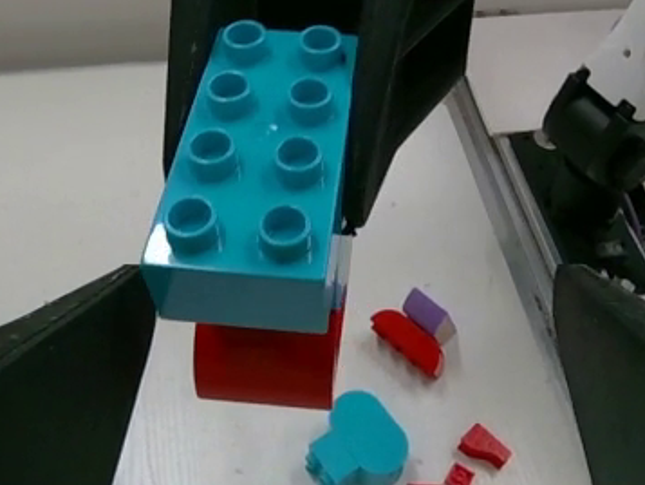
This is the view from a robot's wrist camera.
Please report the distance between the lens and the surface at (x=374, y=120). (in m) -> Around 0.144 m.
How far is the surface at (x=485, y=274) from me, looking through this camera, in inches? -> Approximately 23.6 in.
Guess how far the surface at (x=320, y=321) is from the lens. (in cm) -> 12.8 cm or so.
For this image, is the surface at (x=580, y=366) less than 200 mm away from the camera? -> Yes.
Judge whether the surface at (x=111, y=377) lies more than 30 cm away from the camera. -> No.
